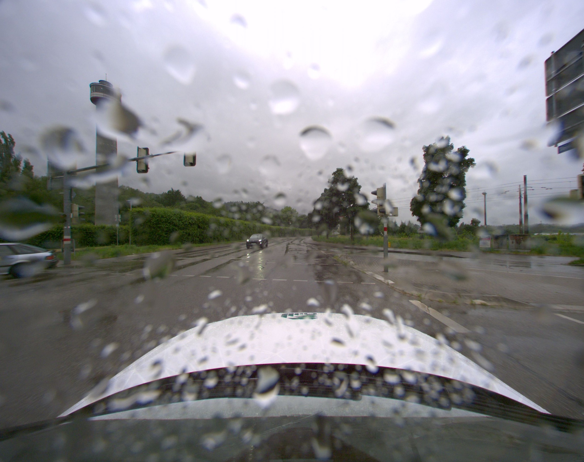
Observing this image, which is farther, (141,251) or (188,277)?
(141,251)

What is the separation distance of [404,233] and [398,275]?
70.7m

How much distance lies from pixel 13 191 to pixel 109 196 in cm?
3468

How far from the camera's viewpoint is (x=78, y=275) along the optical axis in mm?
8621

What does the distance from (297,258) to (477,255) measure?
12136mm

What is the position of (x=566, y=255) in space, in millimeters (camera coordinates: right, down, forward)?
(17235, 1619, 13926)

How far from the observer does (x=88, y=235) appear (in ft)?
79.7

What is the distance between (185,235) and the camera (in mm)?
25302

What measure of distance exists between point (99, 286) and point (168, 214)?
19236 mm

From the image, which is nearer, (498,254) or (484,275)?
(484,275)

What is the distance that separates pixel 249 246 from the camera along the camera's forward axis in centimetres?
2280

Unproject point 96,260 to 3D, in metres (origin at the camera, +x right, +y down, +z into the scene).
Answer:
(-12.38, 1.90, 13.52)

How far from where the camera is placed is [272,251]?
1764 cm

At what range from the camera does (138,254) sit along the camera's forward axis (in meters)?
16.4

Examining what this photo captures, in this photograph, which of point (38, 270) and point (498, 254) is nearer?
point (38, 270)

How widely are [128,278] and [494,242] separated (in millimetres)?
23329

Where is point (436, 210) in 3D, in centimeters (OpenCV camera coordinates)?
(1189, -160, 1844)

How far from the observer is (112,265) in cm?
1526

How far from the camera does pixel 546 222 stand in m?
5.61

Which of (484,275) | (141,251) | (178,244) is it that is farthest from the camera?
(178,244)

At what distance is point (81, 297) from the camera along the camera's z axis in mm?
5420

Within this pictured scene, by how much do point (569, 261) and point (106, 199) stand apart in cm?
8129

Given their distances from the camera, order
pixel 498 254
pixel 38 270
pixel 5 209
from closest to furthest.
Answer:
pixel 38 270
pixel 498 254
pixel 5 209
